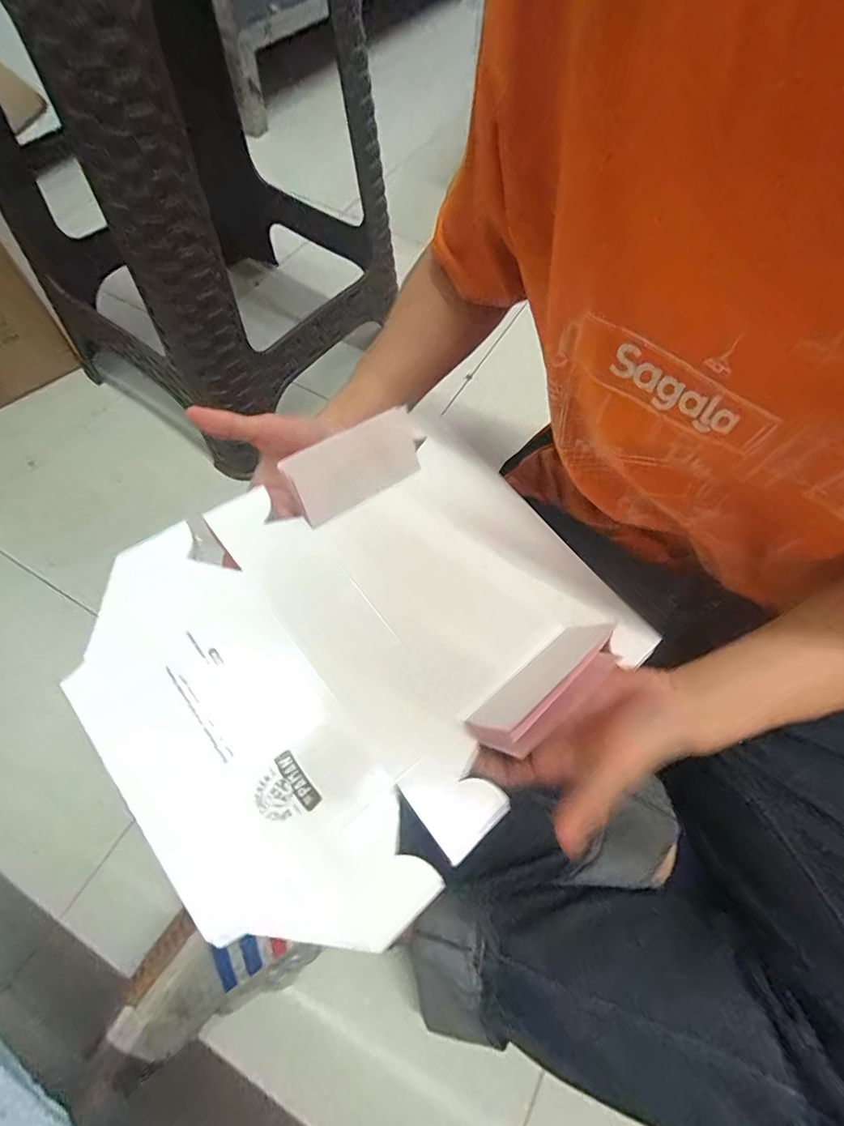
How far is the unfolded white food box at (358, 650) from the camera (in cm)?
34.0
